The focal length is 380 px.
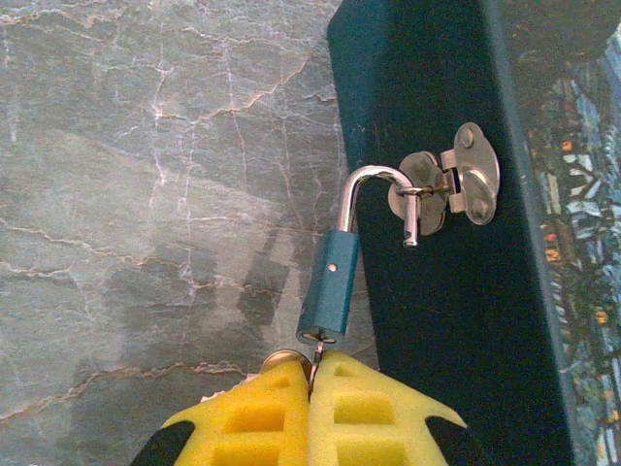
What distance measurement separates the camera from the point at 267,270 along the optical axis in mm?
132

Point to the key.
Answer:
(315, 354)

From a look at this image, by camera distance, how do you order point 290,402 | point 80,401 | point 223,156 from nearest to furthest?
point 290,402, point 80,401, point 223,156

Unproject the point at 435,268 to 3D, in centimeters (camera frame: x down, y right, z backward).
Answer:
(0.9, 3.5, -10.4)

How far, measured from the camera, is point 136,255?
11.9cm

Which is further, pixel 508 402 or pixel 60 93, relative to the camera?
pixel 60 93

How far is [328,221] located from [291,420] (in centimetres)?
8.6

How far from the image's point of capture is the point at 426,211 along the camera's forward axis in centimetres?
9.9

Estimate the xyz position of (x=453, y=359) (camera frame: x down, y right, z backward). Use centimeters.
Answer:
(3.4, 4.0, -10.4)

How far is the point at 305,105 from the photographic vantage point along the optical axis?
14.5 centimetres

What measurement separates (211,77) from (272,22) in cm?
3.4

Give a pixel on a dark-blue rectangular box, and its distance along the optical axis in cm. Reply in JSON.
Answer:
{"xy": [436, 320], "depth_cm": 10.8}

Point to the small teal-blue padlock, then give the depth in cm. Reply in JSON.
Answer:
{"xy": [330, 289], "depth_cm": 8.7}

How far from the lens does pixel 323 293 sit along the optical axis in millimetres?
87

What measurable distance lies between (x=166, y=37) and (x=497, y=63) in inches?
4.24

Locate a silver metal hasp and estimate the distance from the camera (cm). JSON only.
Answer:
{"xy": [469, 177], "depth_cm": 8.4}

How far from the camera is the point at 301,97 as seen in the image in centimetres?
14.5

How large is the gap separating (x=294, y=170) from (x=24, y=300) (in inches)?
3.65

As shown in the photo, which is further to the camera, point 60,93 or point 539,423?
point 60,93

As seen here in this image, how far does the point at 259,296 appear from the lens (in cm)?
13.0

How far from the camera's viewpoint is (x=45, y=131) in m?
0.12
